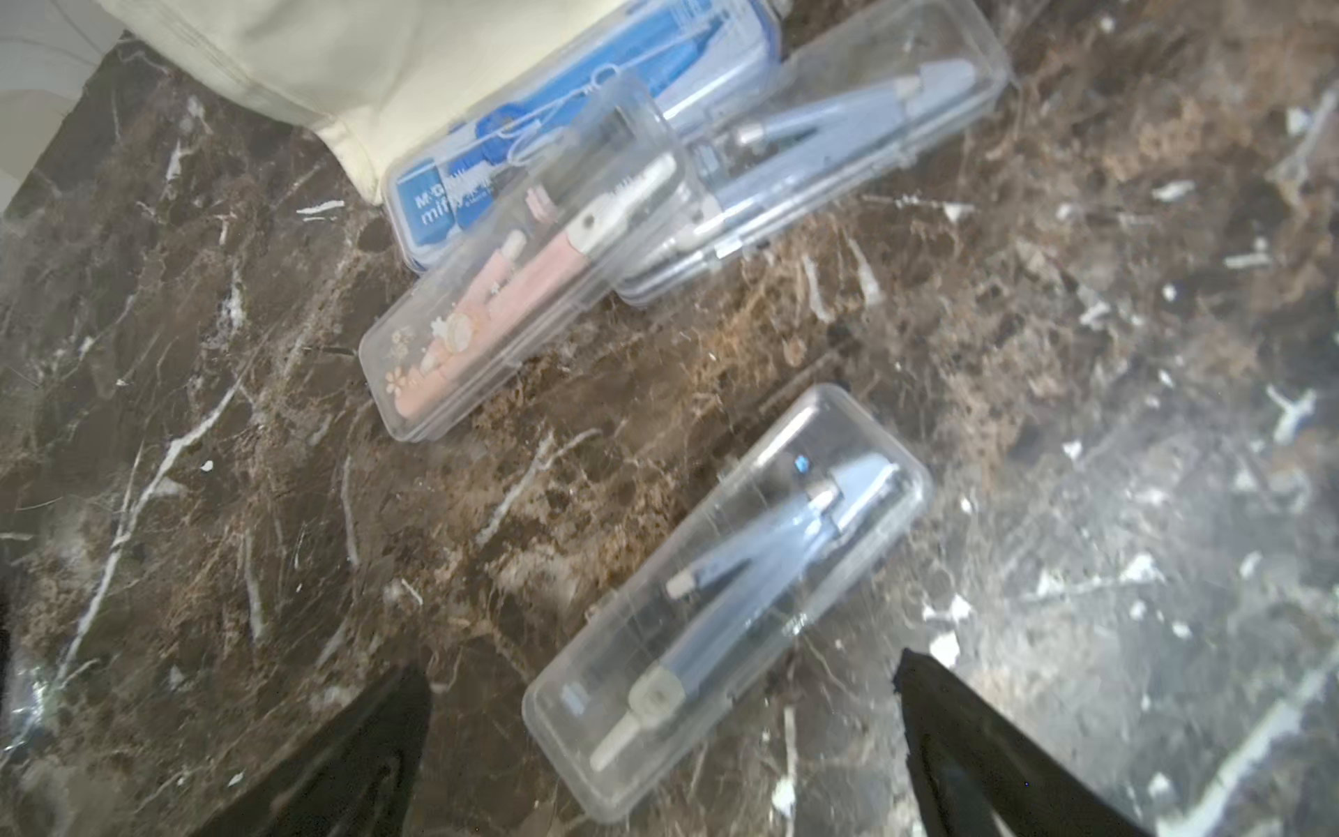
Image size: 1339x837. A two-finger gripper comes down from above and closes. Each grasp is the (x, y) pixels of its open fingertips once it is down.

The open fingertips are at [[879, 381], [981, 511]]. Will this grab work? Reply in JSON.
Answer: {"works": false, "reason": "slips"}

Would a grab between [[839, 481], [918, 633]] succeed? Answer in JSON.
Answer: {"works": false, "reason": "finger_hits_object"}

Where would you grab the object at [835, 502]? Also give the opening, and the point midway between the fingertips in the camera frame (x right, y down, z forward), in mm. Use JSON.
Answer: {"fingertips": [[732, 486], [817, 620]], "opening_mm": 45, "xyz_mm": [35, 40, 148]}

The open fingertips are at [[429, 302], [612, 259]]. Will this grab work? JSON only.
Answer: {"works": false, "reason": "too_narrow"}

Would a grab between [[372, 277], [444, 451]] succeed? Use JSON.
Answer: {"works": false, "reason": "slips"}

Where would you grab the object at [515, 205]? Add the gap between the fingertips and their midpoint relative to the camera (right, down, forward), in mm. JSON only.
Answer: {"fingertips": [[476, 197], [562, 372]], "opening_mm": 71, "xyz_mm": [-52, -45, 168]}

